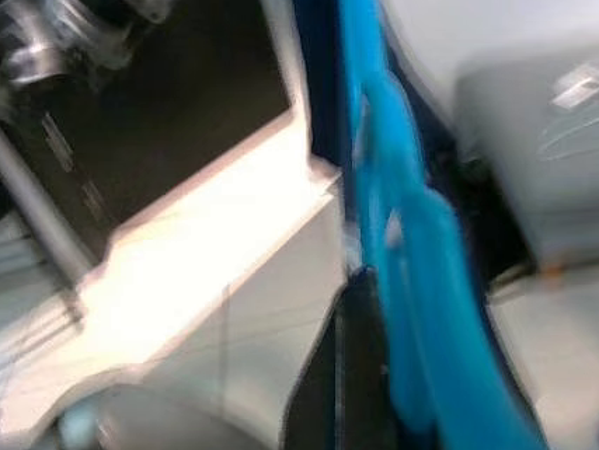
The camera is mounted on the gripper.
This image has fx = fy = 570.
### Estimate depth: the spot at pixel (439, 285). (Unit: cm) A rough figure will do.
7 centimeters

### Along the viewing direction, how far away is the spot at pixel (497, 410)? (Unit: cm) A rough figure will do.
7 centimeters

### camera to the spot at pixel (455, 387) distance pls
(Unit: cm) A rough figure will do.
7 centimeters

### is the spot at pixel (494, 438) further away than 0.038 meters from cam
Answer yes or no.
Yes

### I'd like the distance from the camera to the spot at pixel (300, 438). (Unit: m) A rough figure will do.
0.07 meters

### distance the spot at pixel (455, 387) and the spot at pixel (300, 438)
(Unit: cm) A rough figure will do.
2 centimeters

